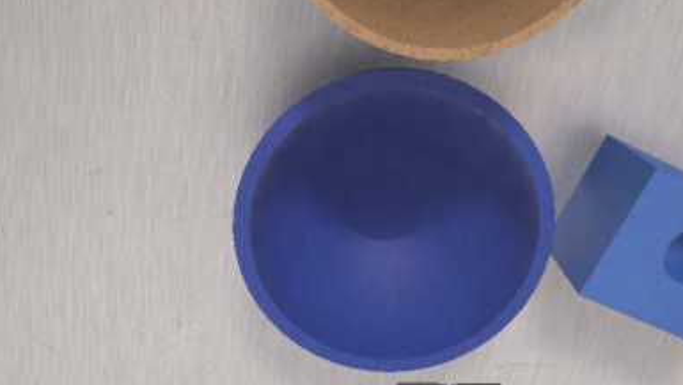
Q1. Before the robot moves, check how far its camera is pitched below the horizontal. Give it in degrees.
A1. 72°

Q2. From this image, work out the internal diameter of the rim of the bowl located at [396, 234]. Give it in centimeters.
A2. 8.7 cm

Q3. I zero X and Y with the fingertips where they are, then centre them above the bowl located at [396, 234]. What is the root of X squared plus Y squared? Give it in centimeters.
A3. 1.3 cm

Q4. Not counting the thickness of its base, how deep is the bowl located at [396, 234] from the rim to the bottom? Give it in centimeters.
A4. 4.6 cm

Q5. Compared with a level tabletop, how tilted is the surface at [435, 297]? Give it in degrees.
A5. 62°

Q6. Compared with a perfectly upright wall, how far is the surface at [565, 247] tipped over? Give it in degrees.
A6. 0°

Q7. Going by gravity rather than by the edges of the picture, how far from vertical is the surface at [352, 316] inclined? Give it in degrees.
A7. 21°

